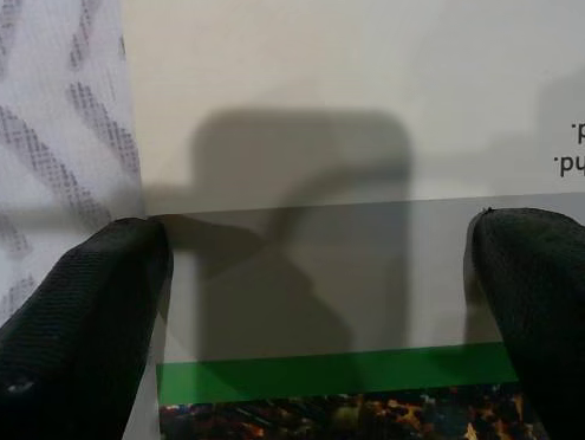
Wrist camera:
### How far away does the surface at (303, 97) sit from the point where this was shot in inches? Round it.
The surface at (303, 97) sits about 4 in away.

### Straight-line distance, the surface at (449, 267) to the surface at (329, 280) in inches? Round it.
Estimated: 1 in.

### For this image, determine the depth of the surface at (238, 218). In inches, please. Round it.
Around 4 in.

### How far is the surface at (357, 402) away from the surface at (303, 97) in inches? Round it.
Close to 3 in.

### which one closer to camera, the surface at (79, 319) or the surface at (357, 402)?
The surface at (79, 319) is in front.

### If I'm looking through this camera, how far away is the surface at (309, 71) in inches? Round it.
About 4 in.

